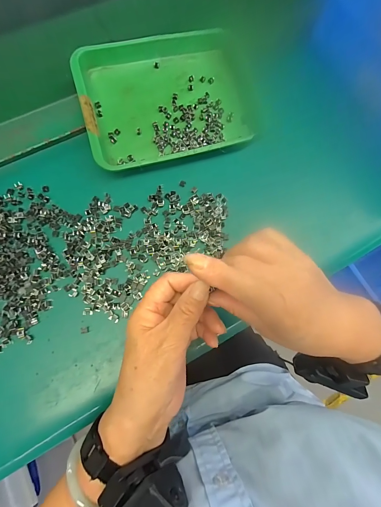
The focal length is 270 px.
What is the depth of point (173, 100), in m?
0.32
